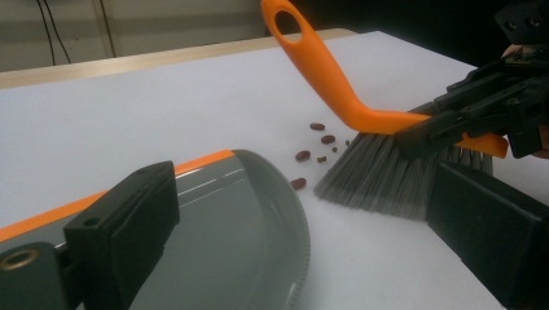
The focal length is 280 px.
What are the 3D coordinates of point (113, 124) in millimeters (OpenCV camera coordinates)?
(-153, -29, 265)

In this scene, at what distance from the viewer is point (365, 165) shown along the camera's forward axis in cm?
21.8

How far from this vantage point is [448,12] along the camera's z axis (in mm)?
833

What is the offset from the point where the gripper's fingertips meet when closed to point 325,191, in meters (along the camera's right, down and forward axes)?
(0.032, 0.023, 0.116)

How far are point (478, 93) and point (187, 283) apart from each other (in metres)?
0.24

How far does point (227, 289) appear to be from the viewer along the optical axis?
0.16 metres

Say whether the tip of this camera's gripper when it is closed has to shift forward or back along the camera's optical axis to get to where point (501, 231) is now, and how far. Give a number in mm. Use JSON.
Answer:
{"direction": "back", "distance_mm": 49}

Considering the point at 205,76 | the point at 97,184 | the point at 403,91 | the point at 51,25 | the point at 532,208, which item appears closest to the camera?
the point at 532,208

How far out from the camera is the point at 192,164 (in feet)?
0.75

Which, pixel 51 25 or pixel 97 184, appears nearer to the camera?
pixel 97 184

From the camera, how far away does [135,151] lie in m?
0.24

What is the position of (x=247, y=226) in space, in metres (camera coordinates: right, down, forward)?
(-0.019, 0.049, 0.194)

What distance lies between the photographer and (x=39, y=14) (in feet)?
3.41

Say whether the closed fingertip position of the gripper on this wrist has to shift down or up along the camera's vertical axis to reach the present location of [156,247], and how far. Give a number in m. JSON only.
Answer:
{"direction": "down", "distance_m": 0.018}

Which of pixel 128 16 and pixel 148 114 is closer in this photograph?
pixel 148 114

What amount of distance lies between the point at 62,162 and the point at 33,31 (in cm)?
120.8

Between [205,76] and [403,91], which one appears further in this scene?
[403,91]

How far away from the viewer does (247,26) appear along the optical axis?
1.68 m

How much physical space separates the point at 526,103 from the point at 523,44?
0.07 m

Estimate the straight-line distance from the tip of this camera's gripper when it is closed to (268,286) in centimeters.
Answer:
8.6

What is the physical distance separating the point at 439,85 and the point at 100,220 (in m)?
0.51

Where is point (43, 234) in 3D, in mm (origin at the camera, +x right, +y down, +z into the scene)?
(-136, 47, 164)

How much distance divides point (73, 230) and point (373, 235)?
18.9 centimetres

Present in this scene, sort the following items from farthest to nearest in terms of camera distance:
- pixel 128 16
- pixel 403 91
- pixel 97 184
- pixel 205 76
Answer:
pixel 128 16 > pixel 403 91 > pixel 205 76 > pixel 97 184

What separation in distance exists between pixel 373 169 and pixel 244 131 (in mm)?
131

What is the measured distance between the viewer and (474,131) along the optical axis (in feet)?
0.59

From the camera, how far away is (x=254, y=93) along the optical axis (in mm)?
346
